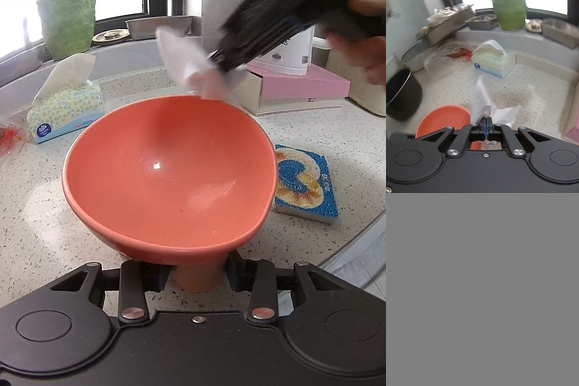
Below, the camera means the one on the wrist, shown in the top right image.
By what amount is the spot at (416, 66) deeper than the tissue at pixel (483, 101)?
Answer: Roughly 372 mm
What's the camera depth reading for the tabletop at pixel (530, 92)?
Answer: Roughly 298 mm
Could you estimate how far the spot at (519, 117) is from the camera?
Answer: Roughly 261 mm
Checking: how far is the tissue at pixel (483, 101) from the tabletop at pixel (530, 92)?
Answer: Roughly 206 mm
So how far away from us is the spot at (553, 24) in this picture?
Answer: Roughly 258 mm
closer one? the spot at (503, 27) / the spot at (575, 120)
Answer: The spot at (575, 120)
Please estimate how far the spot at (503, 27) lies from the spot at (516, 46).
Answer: Roughly 86 mm
